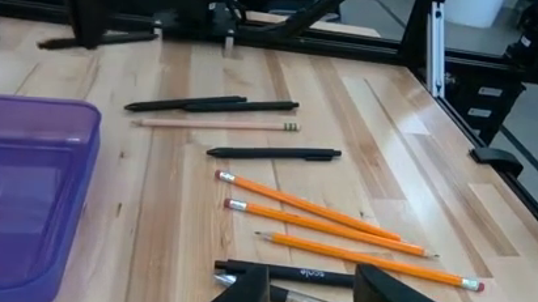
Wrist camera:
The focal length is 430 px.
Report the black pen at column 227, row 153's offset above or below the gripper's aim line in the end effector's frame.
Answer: 35 mm down.
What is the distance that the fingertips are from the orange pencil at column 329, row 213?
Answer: ~274 mm.
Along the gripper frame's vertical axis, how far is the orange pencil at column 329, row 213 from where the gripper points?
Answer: 77 mm down.
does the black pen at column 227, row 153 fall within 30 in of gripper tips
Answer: Yep.
